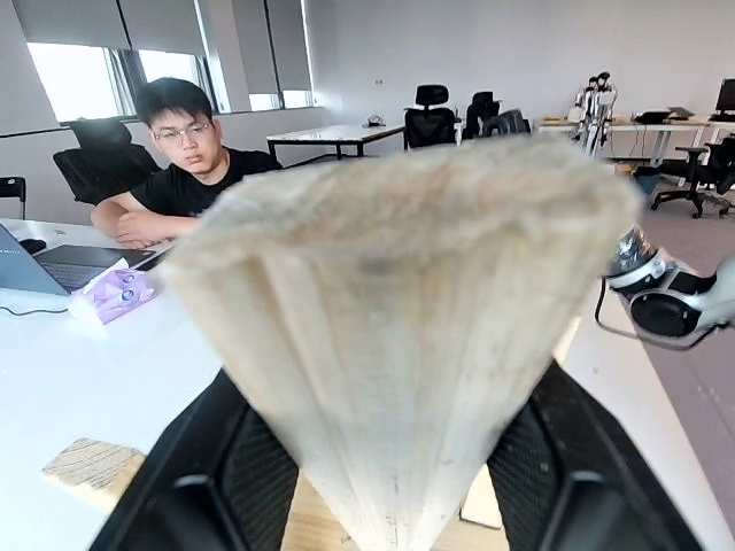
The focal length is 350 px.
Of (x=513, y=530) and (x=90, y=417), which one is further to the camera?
(x=90, y=417)

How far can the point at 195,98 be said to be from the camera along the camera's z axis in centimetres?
91.6

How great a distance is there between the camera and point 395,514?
8.3 cm

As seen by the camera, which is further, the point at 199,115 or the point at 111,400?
the point at 199,115

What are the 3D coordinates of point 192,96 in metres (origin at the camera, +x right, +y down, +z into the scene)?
(-0.489, -0.524, 0.909)

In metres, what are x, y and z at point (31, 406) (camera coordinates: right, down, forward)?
(-0.488, 0.152, 0.484)

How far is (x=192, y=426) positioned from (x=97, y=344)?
714 mm

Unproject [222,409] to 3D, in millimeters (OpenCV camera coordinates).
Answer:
(-27, 19, 61)

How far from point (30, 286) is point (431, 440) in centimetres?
103.5

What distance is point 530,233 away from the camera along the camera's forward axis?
0.045 metres

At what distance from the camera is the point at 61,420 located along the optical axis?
1.508 feet

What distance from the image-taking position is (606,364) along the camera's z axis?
0.500 m

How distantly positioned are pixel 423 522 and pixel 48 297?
988 mm

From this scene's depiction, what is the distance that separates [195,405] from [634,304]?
1.570ft

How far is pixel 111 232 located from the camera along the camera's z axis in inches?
39.88

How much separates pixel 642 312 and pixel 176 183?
1.261 meters

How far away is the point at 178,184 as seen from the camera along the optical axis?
112.3 centimetres

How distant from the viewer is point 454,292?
0.048 meters

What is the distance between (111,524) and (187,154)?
3.667ft

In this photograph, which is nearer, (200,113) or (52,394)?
(52,394)

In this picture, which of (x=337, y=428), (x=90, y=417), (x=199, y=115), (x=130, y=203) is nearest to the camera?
(x=337, y=428)

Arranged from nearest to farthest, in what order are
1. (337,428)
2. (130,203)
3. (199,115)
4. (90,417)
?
(337,428) → (90,417) → (199,115) → (130,203)

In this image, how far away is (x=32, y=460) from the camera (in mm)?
406
